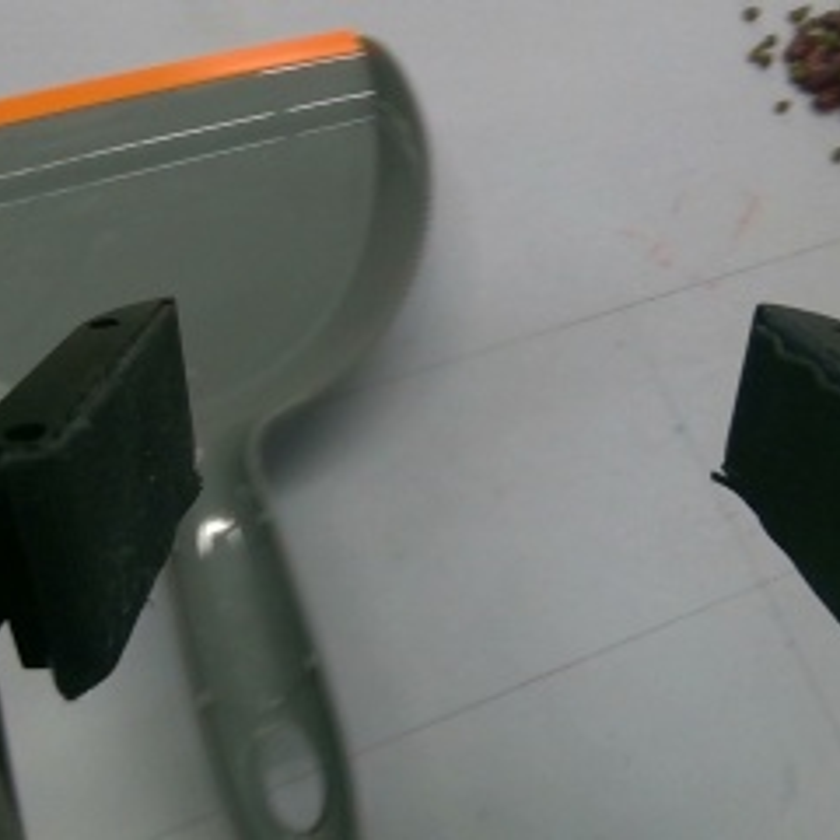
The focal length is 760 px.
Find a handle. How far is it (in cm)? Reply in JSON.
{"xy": [271, 726], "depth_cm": 18.9}
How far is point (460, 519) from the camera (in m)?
0.213
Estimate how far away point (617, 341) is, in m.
0.236
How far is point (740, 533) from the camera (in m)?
0.217
